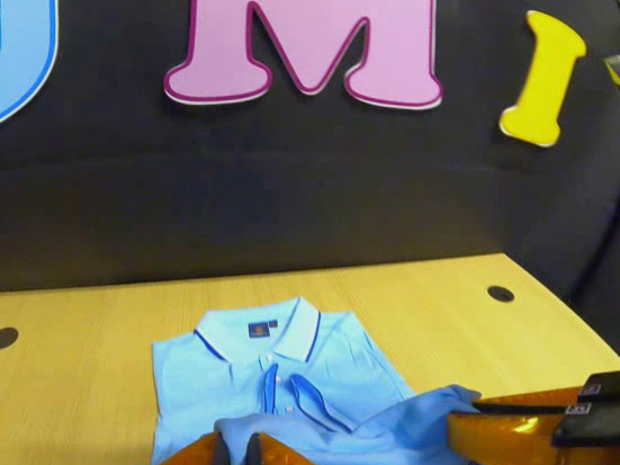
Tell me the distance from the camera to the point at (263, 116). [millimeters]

~398 millimeters

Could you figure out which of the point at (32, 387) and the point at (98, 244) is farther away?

The point at (98, 244)

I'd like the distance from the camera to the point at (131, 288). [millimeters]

~518 millimeters

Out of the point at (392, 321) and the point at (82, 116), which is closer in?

The point at (82, 116)

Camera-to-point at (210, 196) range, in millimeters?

~452 millimeters

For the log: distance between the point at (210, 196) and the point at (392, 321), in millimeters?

~321 millimeters

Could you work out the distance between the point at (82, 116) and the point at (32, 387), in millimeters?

~378 millimeters

